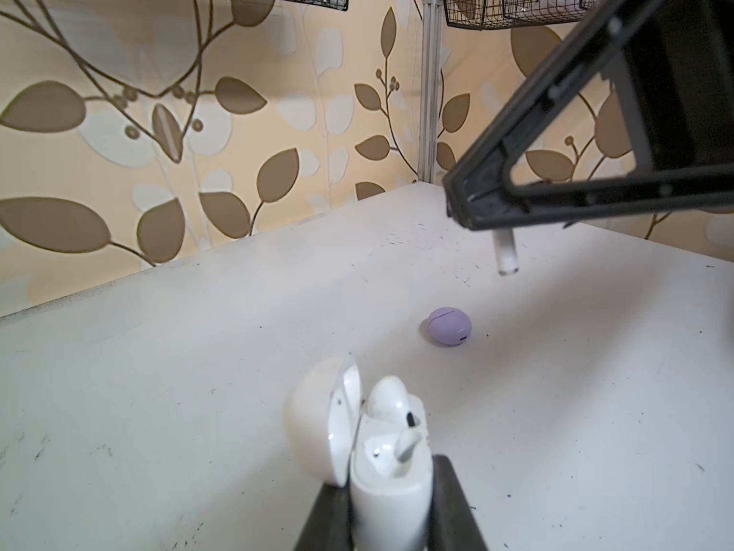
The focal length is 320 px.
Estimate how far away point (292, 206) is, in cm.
68.5
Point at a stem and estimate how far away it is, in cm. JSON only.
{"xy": [388, 57], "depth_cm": 72.4}
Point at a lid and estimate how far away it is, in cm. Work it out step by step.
Location: (323, 401)
Edges: (283, 410), (357, 423)
Apparent size = √((357 − 283)² + (423 − 410)²) = 75 px
Actual size ≈ 1.9 cm
Distance = focal length × actual size ÷ apparent size = 320 × 1.9 ÷ 75 = 8.1 cm
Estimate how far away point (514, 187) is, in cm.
8.3
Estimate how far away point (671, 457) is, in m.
0.253
